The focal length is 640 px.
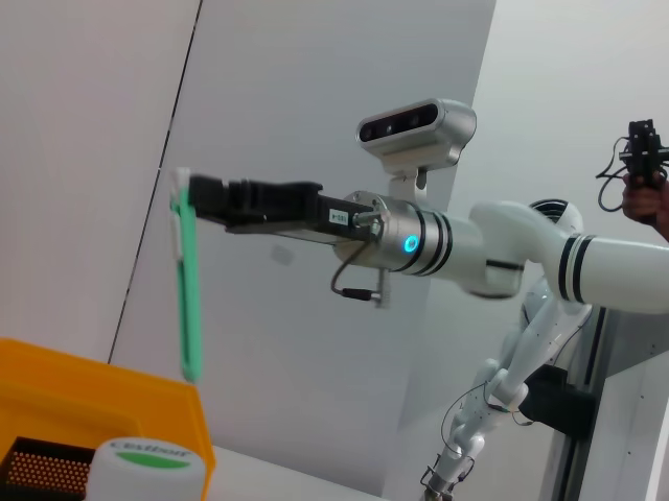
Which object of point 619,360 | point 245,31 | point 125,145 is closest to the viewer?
point 125,145

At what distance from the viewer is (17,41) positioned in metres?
0.547

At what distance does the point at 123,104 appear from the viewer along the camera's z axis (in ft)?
2.420

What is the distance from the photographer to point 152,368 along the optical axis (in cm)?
84.9

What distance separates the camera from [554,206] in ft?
6.578

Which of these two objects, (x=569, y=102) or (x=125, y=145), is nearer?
(x=125, y=145)

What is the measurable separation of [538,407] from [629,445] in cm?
25.0

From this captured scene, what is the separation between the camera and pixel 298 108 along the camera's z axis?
851mm

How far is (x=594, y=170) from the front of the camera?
2.257m

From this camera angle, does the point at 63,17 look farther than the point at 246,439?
No

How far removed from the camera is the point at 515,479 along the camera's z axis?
237.2 cm

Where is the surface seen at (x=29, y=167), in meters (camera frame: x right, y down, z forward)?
(-0.280, -0.081, 0.605)

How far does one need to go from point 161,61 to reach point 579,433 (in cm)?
158.6

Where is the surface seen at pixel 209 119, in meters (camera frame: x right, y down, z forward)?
(-0.159, -0.181, 0.860)

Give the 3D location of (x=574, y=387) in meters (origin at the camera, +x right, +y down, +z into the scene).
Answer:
(0.723, 0.395, 1.882)

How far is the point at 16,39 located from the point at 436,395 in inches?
78.02

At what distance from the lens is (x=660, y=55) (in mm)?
2218

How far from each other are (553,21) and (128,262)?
1910 mm

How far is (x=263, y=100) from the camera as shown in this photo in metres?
0.855

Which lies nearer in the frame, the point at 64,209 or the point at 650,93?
the point at 64,209

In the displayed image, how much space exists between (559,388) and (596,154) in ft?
2.894

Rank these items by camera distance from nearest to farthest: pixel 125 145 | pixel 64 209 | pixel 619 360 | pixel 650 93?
pixel 64 209
pixel 125 145
pixel 619 360
pixel 650 93

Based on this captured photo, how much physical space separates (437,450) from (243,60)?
1.780 m
